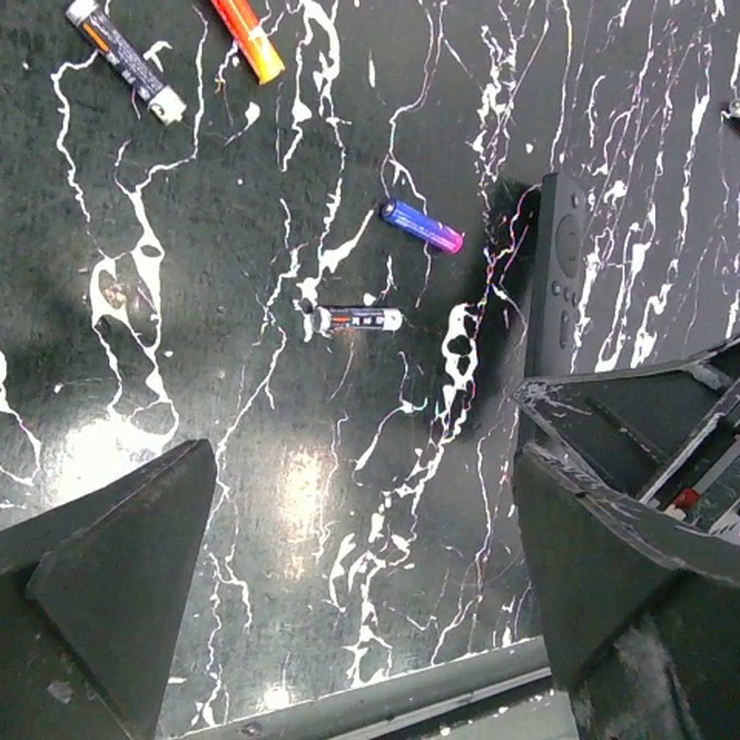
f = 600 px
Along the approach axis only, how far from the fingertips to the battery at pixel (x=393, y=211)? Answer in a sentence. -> The fingertips would draw level with the battery at pixel (x=393, y=211) after a forward move of 14.1 cm.
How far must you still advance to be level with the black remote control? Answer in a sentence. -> For the fingertips to be even with the black remote control, the arm must advance 16.1 cm.
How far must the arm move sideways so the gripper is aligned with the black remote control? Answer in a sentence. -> The sideways correction needed to align the end effector with the black remote control is 9.9 cm right.
